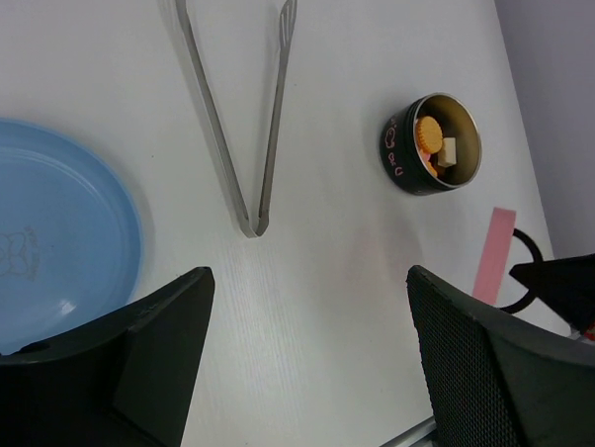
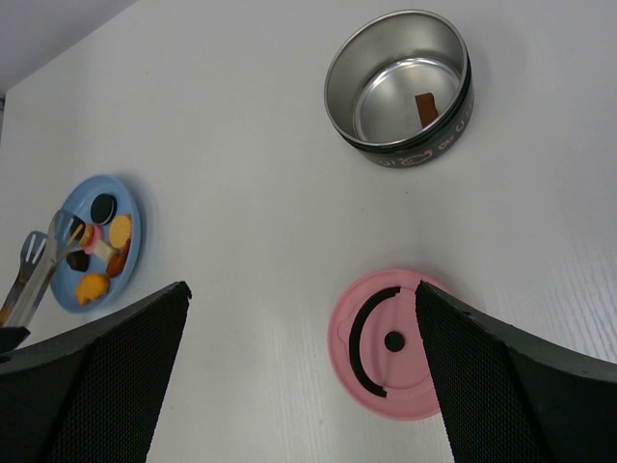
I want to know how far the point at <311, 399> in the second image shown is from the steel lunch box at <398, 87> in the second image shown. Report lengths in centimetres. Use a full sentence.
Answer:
The distance separating the point at <311, 399> in the second image shown and the steel lunch box at <398, 87> in the second image shown is roughly 30.9 cm.
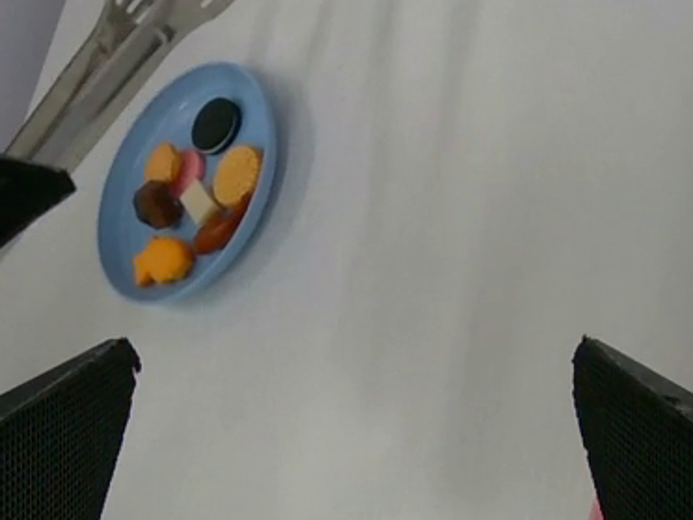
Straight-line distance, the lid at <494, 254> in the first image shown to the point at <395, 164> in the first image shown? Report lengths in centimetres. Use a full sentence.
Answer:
The real-world distance between the lid at <494, 254> in the first image shown and the point at <395, 164> in the first image shown is approximately 16.7 cm.
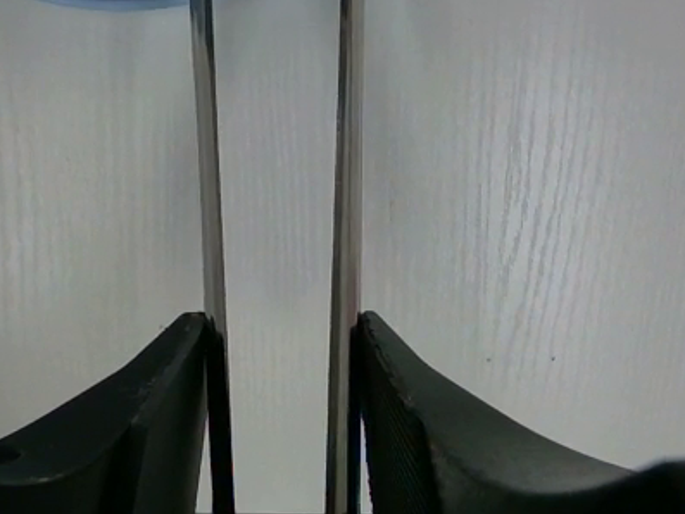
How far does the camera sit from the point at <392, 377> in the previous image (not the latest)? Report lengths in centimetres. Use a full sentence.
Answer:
Relative to the camera, the point at <392, 377> in the previous image (not the latest) sits at a depth of 41.7 cm.
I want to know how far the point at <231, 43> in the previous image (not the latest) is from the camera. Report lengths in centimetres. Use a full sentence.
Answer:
The distance between the lens and the point at <231, 43> in the previous image (not the latest) is 61.9 cm.
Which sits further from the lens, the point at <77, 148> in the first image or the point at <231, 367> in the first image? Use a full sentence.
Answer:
Of the two, the point at <231, 367> in the first image and the point at <77, 148> in the first image, the farther is the point at <231, 367> in the first image.
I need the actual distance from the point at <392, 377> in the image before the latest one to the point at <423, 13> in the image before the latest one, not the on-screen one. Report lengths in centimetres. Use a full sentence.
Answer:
The distance separating the point at <392, 377> in the image before the latest one and the point at <423, 13> in the image before the latest one is roughly 24.3 cm.
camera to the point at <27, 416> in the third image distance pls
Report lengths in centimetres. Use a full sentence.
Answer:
The distance from the camera to the point at <27, 416> in the third image is 10.4 cm.
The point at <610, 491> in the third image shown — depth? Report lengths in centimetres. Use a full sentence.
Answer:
The point at <610, 491> in the third image shown lies at roughly 12.7 cm from the camera.
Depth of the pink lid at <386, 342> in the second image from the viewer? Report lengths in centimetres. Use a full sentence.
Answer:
The pink lid at <386, 342> in the second image lies at roughly 31.6 cm from the camera.
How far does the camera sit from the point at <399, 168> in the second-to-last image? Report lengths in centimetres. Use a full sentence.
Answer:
The camera's distance to the point at <399, 168> in the second-to-last image comes out to 45.8 cm.
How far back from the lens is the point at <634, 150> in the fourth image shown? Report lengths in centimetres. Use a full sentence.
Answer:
The photo places the point at <634, 150> in the fourth image shown at a depth of 25.3 cm.
